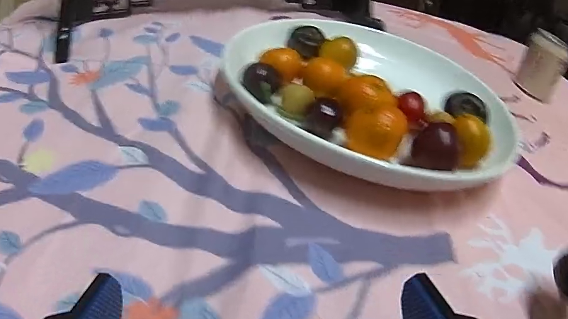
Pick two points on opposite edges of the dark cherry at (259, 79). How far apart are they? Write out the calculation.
Actual size ≈ 2.9 cm
Opposite edges: (245, 68), (276, 92)
Size in the image = √((276 − 245)² + (92 − 68)²) = 39 px
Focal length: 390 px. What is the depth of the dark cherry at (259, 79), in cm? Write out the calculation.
Depth = focal length × actual size ÷ size in the image = 390 × 2.9 ÷ 39 = 29.0 cm
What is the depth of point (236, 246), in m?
0.196
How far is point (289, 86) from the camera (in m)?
0.272
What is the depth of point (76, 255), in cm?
17.6
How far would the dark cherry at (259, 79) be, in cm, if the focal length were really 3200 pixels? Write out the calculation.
Depth = focal length × actual size ÷ size in the image = 3200 × 2.9 ÷ 39 = 237.9 cm
